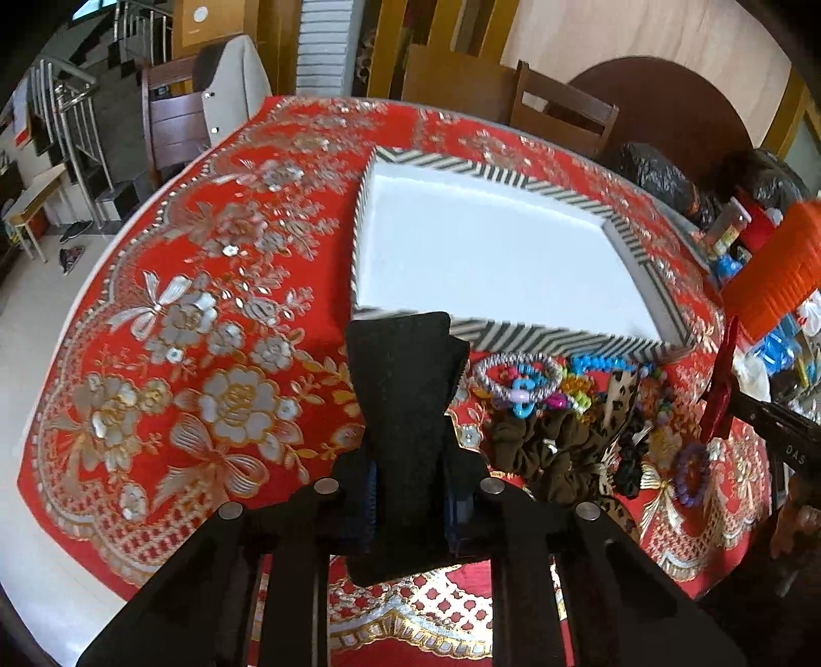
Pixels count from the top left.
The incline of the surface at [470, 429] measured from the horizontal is 0°.
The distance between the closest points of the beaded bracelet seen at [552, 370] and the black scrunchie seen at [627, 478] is 56 millimetres.
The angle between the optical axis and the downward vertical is 35°.
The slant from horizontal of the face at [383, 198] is 3°.
